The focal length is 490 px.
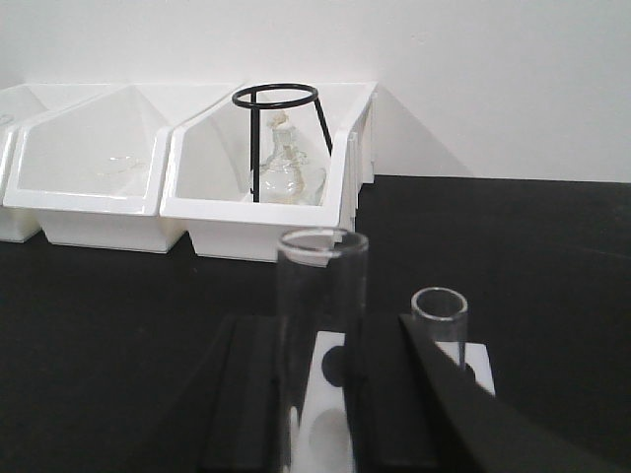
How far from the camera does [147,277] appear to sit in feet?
1.391

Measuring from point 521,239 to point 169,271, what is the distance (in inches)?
12.48

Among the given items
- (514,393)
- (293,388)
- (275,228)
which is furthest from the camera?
(275,228)

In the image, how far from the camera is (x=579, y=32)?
48.4 centimetres

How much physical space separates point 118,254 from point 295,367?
407 millimetres

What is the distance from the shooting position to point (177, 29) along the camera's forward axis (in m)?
0.573

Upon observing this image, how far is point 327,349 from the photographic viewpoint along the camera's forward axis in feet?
0.334

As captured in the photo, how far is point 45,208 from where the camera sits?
0.435 metres

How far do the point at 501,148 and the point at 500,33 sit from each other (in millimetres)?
122

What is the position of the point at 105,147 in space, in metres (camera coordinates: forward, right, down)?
(0.558, -0.237, -0.082)

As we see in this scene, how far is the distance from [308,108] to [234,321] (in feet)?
1.274

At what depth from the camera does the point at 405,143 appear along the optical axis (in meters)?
0.574

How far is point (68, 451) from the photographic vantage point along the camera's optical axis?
274mm

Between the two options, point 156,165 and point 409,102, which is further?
point 409,102

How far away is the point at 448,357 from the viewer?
90mm

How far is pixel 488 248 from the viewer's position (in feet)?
1.422

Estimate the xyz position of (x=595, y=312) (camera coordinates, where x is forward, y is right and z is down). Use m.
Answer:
(0.351, 0.202, 0.067)

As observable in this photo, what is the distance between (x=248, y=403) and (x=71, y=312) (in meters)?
0.359

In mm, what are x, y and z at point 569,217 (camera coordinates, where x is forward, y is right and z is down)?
(475, 247, -2)

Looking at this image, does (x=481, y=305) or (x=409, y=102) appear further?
(x=409, y=102)

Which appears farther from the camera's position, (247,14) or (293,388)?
(247,14)

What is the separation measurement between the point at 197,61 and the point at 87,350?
37.1 cm

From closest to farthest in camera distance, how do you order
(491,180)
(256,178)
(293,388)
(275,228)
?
(293,388) < (275,228) < (256,178) < (491,180)
